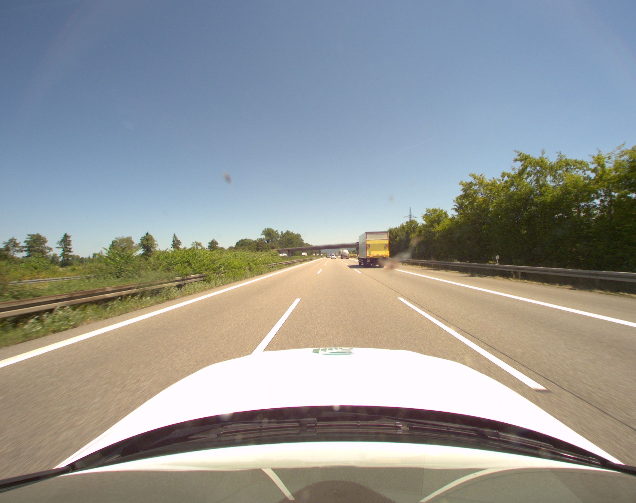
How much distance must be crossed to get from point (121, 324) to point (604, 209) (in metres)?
19.4

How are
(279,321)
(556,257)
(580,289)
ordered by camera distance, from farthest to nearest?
1. (556,257)
2. (580,289)
3. (279,321)

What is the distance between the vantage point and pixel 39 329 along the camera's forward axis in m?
5.20

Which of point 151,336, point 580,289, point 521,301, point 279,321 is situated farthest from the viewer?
point 580,289

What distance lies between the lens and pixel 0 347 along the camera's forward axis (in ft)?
15.3

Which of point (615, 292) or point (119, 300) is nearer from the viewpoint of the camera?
point (119, 300)

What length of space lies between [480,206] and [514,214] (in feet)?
14.9

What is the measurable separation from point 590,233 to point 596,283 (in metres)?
2.91

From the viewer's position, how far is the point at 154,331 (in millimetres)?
5379

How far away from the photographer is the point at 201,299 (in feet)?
29.6

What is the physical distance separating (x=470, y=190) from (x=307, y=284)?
1833cm

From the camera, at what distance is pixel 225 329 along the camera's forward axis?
5.35 metres

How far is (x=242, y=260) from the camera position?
1962 centimetres

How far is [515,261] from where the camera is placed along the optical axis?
1485 cm

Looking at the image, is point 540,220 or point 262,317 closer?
point 262,317

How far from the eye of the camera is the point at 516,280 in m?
12.6

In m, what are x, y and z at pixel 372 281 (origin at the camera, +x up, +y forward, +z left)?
(-1.63, 13.81, -3.02)

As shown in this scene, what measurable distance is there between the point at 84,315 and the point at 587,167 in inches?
790

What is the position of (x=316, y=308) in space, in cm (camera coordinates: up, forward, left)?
(-158, 705, 2)

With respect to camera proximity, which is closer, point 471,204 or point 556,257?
point 556,257

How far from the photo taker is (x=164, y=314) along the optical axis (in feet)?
22.8

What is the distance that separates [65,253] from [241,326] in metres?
103

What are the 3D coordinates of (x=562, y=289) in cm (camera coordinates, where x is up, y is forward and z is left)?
(-148, 949, -965)
